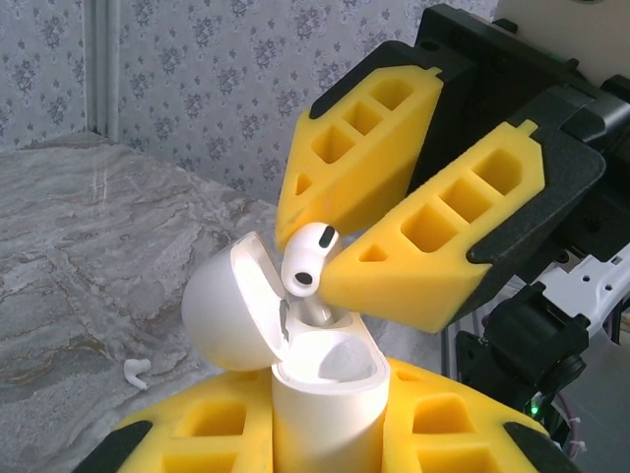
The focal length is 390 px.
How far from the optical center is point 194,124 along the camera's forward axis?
74.5cm

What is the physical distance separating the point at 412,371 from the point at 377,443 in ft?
0.059

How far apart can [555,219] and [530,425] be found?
50mm

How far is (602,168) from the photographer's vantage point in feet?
0.288

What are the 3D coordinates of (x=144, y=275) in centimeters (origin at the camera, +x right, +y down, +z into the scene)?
(-21.0, 4.6, 46.0)

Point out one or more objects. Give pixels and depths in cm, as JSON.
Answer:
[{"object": "raised lid", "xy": [221, 315], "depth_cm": 6.0}, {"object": "charging case", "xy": [325, 403], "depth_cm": 6.0}]

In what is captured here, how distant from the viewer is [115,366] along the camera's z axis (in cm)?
35.4

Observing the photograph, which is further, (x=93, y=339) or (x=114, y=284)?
(x=114, y=284)

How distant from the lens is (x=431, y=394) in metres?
0.070

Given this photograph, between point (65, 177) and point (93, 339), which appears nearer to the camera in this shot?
point (93, 339)

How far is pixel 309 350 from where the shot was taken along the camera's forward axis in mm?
76

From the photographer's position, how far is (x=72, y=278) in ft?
1.389

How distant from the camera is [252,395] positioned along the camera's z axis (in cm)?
7.0

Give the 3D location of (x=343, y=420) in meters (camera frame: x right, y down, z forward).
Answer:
(0.004, 0.029, 0.061)

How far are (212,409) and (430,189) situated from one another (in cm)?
6.9

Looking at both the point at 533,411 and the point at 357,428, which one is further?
the point at 533,411

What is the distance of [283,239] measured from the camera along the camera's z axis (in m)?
0.107

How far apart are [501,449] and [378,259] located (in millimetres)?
49
